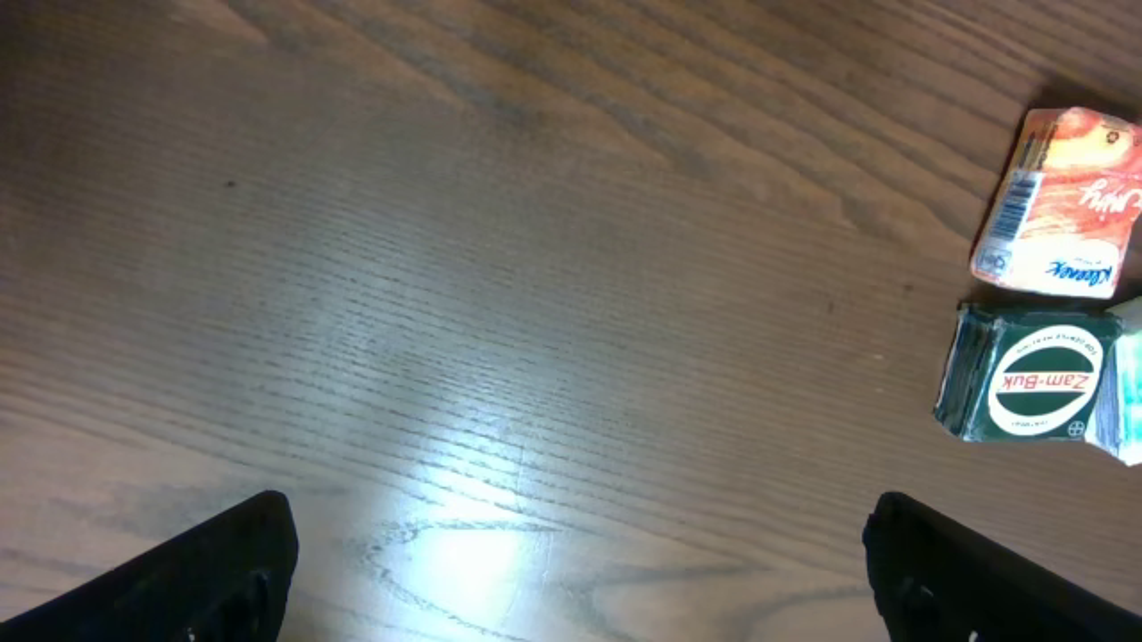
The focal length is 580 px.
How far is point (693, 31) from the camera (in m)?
0.228
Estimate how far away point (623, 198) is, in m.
0.246
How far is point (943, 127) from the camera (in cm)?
24.9
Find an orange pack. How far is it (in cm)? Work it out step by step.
Location: (1067, 197)
Opposite edges: (1037, 290), (1097, 113)
Span in the image = √((1097 - 1037)² + (290 - 113)²) = 187 px
True span ≈ 7.2 cm
Distance from the camera = focal length × true span / span in the image = 580 × 7.2 / 187 = 22.3 cm
